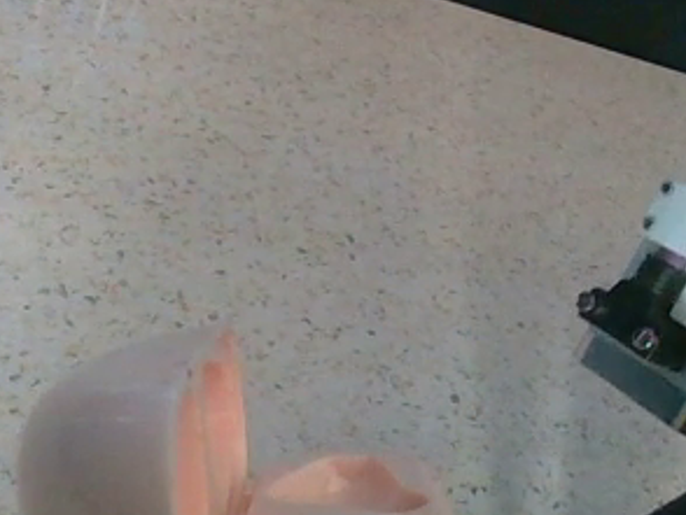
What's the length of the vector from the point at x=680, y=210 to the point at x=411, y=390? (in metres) About 0.134m
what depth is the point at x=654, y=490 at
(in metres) About 0.335m
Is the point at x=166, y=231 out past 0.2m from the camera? Yep
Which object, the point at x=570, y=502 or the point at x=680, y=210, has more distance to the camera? The point at x=570, y=502
